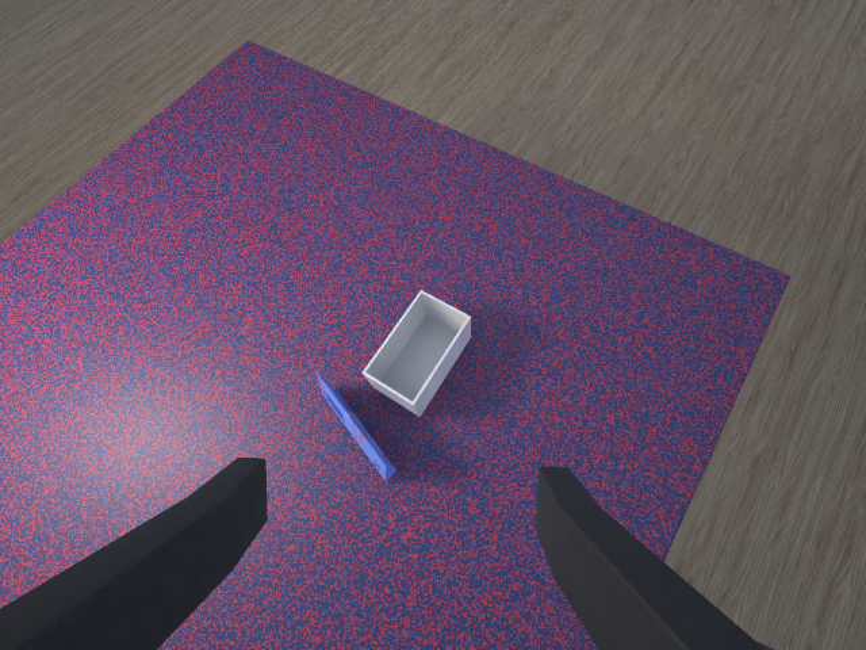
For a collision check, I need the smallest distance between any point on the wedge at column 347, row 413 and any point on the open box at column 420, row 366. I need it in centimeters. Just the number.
3
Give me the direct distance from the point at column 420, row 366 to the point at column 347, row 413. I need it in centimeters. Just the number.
8
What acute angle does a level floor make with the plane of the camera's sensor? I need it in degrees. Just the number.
24
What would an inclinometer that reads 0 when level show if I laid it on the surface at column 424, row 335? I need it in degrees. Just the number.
1
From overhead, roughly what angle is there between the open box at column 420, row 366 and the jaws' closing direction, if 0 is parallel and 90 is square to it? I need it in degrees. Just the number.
59
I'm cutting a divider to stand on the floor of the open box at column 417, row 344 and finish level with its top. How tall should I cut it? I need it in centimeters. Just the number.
4
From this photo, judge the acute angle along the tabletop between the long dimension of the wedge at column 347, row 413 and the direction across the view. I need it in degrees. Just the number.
50
